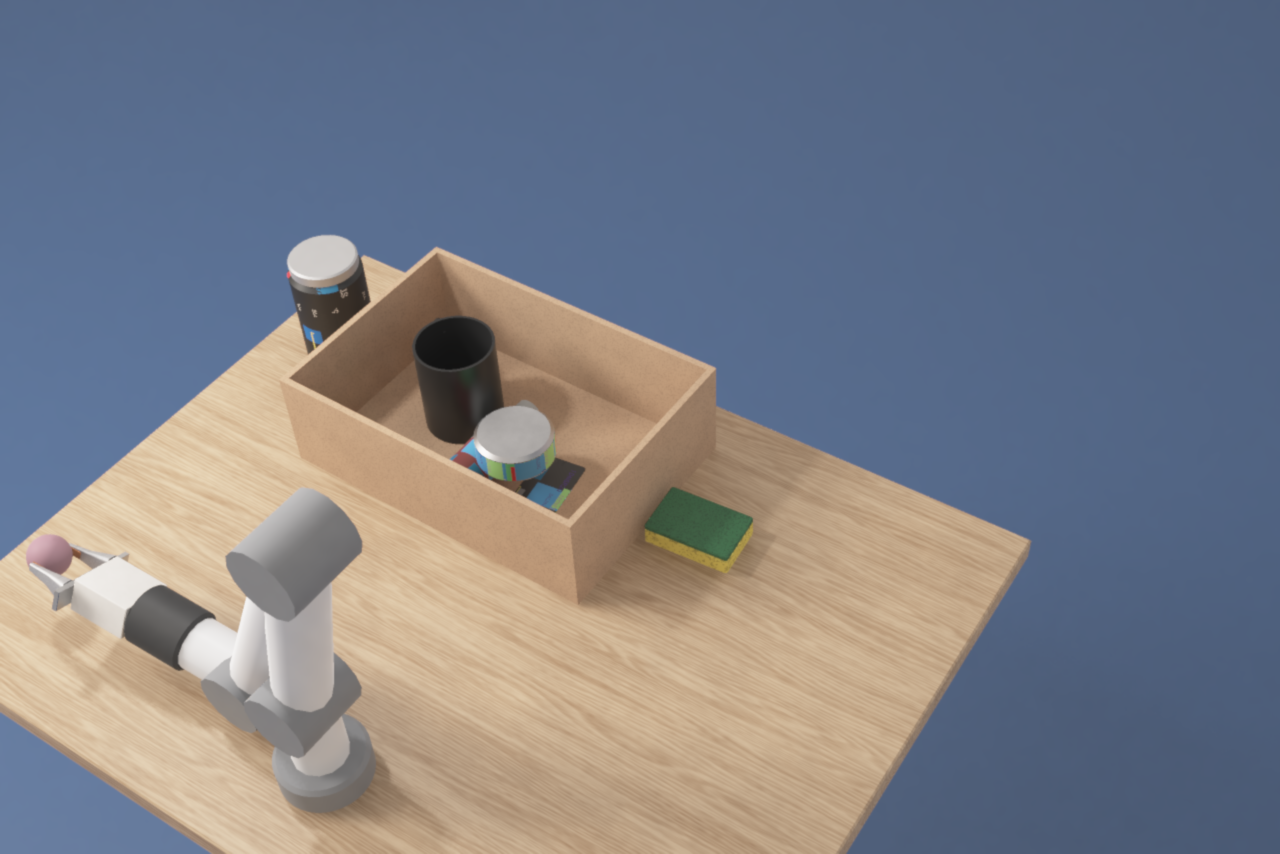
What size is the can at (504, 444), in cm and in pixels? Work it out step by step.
Actual size: about 8.3 cm
Opposite edges: (475, 448), (555, 438)
Size in pixels = sqrt((555 - 475)^2 + (448 - 438)^2) = 81 px
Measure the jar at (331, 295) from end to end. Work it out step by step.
Actual size: about 10.5 cm
Opposite edges: (316, 237), (340, 327)
Size in pixels = sqrt((340 - 316)^2 + (327 - 237)^2) = 93 px
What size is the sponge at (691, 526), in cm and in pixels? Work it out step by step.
Actual size: about 10.1 cm
Opposite edges: (654, 511), (743, 547)
Size in pixels = sqrt((743 - 654)^2 + (547 - 511)^2) = 96 px
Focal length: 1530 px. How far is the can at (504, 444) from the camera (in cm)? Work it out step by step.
Depth = focal length * actual size / size in pixels = 1530 * 8.3 / 81 = 156.8 cm
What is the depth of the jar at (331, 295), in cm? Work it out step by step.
Depth = focal length * actual size / size in pixels = 1530 * 10.5 / 93 = 172.7 cm
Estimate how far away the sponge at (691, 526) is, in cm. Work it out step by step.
Depth = focal length * actual size / size in pixels = 1530 * 10.1 / 96 = 161.0 cm
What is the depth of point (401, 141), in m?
3.448
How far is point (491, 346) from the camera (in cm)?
164.8
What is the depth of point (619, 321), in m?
2.998
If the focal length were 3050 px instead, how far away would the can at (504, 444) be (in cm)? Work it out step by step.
Depth = focal length * actual size / size in pixels = 3050 * 8.3 / 81 = 312.5 cm
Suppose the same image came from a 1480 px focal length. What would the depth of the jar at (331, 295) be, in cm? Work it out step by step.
Depth = focal length * actual size / size in pixels = 1480 * 10.5 / 93 = 167.1 cm
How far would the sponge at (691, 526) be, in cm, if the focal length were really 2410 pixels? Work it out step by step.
Depth = focal length * actual size / size in pixels = 2410 * 10.1 / 96 = 253.6 cm
